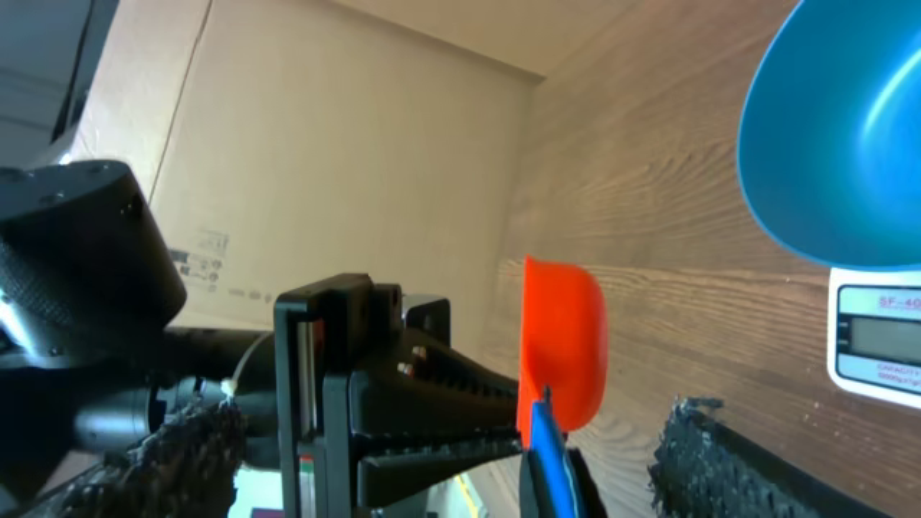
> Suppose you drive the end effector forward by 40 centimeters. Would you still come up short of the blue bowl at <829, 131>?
nope
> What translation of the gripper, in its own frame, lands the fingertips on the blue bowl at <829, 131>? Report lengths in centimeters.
21.6 centimeters to the right; 2.5 centimeters up; 20.6 centimeters forward
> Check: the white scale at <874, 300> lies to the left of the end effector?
nope
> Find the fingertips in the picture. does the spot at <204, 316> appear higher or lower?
higher
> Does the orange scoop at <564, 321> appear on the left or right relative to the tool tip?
right
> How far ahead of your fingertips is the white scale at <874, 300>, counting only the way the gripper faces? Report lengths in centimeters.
15.9 centimeters
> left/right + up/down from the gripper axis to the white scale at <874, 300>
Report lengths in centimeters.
23.6 centimeters to the right; 6.0 centimeters down
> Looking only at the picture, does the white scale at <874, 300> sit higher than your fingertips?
yep
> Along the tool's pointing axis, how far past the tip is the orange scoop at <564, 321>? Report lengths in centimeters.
5.7 centimeters
